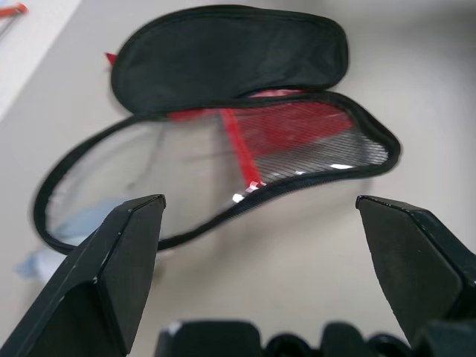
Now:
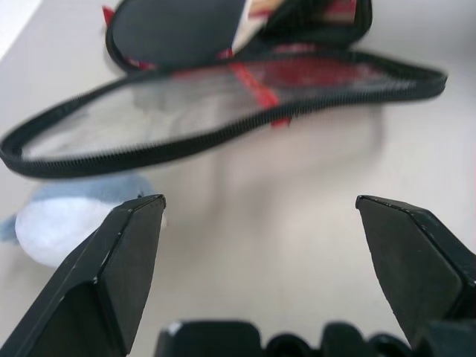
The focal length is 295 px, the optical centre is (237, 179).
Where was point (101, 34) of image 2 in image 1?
[105, 73]
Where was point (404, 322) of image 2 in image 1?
on the gripper
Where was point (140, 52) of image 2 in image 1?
[142, 93]
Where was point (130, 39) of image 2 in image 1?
[132, 81]
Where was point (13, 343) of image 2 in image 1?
on the gripper
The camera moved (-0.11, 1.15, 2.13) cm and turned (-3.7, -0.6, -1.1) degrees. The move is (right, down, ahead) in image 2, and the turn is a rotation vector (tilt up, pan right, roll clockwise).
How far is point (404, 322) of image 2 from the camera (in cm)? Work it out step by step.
Match in image 1: it moves with the camera, so can't triangulate
Depth ≈ 7.5 cm
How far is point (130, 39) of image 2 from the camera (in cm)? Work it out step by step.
Match in image 1: (132, 81)
Lens distortion: small
Corrected for the turn = (132, 81) rotated by (3.7, 0.6, 1.1) degrees = (135, 58)
Shift in y = 58 - 39 = 19 px
Pixels from centre = 58 - 179 = -121 px
Depth = (focal length * move down - pixels from centre * move ahead) / shift = (295 * 1.15 - (-121) * 2.13) / 19 = (339.25 - (-257.73)) / 19 = 596.98 / 19 = 31.4 cm
